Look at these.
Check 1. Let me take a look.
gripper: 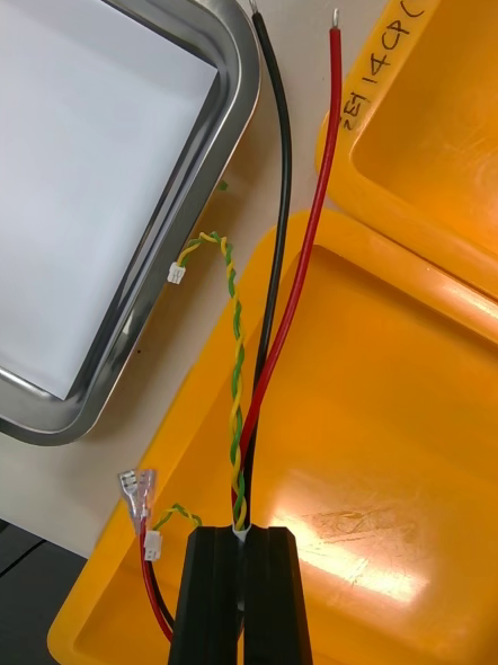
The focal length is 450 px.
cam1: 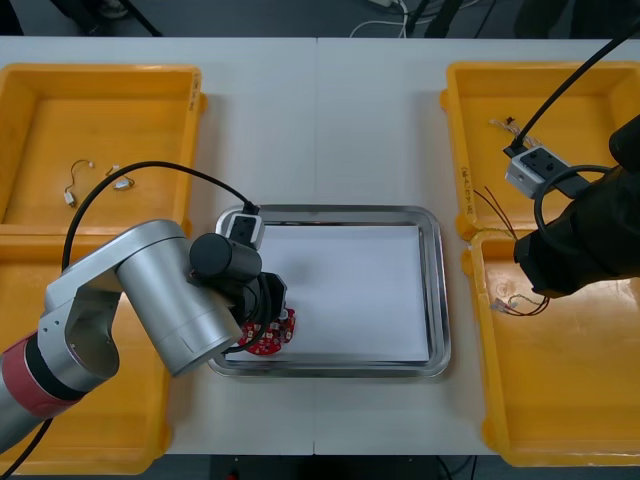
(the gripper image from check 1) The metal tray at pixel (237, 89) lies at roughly 198 millimeters from the camera.
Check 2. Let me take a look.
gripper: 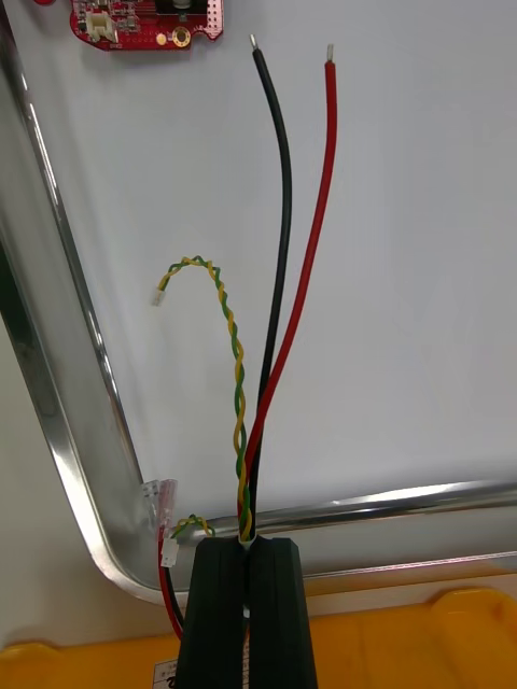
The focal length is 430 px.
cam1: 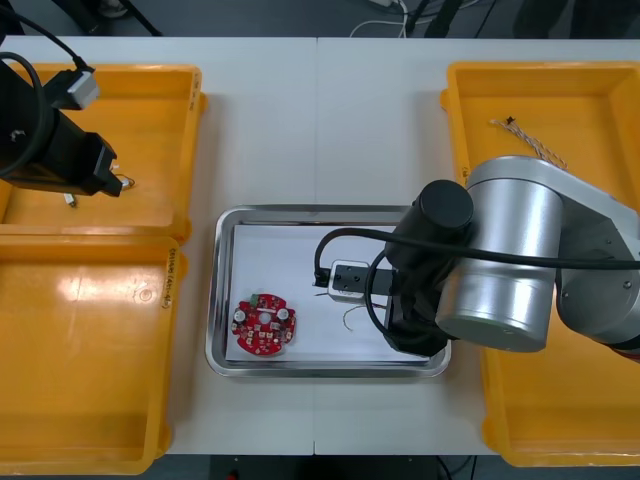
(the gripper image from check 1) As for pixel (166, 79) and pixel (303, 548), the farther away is pixel (303, 548).
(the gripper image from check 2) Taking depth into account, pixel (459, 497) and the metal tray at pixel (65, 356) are 186 millimeters apart.
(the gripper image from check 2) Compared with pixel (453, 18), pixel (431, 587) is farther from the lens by 70 millimeters.
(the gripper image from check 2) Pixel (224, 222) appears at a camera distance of 168 millimeters.
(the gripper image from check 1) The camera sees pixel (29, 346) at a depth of 273 millimeters.
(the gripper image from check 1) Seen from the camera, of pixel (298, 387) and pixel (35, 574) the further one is pixel (35, 574).
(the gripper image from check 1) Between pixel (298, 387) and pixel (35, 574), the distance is 1127 millimeters.
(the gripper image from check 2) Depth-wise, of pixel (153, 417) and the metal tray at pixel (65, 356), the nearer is the metal tray at pixel (65, 356).
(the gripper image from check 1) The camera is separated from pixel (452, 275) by 186 millimeters.
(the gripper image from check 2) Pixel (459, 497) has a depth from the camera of 197 millimeters.
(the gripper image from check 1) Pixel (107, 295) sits 260 millimeters from the camera.
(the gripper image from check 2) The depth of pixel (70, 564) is 223 millimeters.
